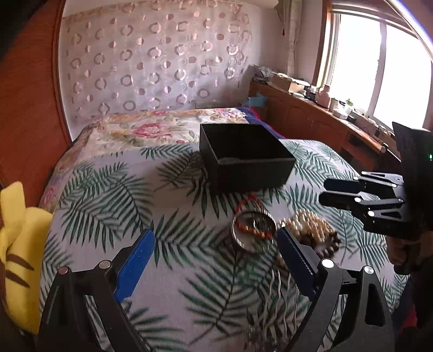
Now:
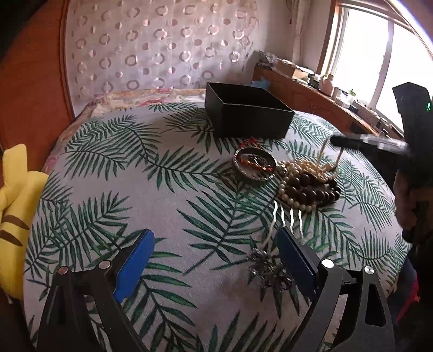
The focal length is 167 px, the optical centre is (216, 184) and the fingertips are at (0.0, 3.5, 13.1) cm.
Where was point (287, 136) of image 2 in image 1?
[288, 181]
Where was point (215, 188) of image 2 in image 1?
[213, 263]
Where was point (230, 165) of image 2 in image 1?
[228, 233]
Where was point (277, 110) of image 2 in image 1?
[277, 160]
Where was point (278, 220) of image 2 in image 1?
[274, 290]
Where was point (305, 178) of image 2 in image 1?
[305, 240]
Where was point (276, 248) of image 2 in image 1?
[271, 319]
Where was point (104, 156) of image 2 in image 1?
[98, 221]
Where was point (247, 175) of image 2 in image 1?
[245, 247]
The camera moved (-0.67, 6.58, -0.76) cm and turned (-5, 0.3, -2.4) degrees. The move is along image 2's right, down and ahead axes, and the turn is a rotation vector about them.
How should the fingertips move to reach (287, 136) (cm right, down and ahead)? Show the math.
Match in image 1: (288, 181)
Lens distortion: too large to triangulate
Depth ≈ 29.1 cm
Right of the camera ≈ 13.6 cm
Down from the camera ≈ -9.3 cm
From the fingertips = (right, down, depth) - fingertips = (13.6, -9.3, 29.1) - (0.0, 3.5, 13.1) = (13.6, -12.8, 16.0) cm
Between the fingers? no
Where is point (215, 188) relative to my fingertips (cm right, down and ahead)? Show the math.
Match in image 1: (213, 263)
Lens distortion: too large to triangulate
Depth ≈ 18.1 cm
Right of the camera = (x - centre x) * depth / focal length = (215 - 216) * 18.1 / 167 = -0.1 cm
Down from the camera = (y - centre y) * depth / focal length = (188 - 184) * 18.1 / 167 = 0.4 cm
From the fingertips = (right, down, depth) - fingertips = (-0.1, 0.4, 18.1) - (0.0, 3.5, 13.1) = (-0.1, -3.1, 5.0) cm
Between the fingers? no
